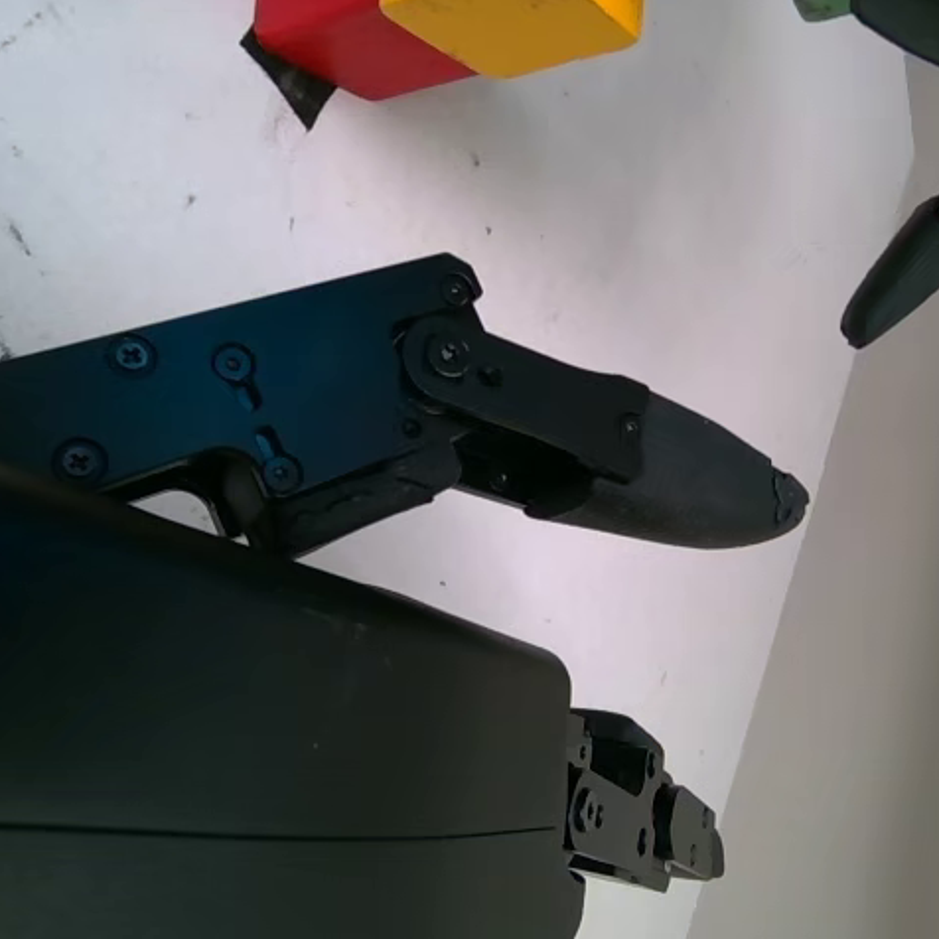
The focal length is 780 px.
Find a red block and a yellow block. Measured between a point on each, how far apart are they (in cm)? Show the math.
Red block: at (336, 36), depth ≈ 20.4 cm
Yellow block: at (502, 32), depth ≈ 18.7 cm
Gap across the image ≈ 4.5 cm
Depth gap = 20.4 - 18.7 = 1.7 cm
Straight-line distance = √(gap across the image² + depth gap²) = √(4.5² + 1.7²) = 4.8 cm
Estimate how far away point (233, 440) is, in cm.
7.7
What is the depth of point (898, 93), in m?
0.831
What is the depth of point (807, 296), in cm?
64.9
